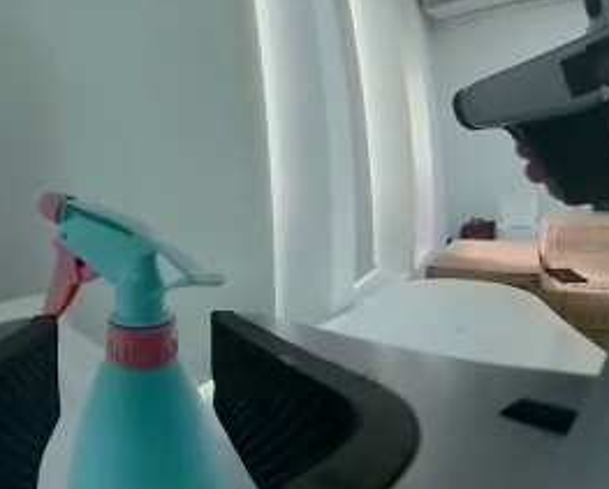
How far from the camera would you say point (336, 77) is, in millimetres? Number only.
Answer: 1088
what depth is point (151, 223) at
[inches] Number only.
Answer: 26.4
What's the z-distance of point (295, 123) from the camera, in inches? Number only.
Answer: 41.1
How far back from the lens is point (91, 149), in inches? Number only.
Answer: 20.3
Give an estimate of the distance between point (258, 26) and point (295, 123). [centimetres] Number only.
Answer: 34.0
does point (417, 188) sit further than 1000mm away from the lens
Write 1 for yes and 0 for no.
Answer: 1
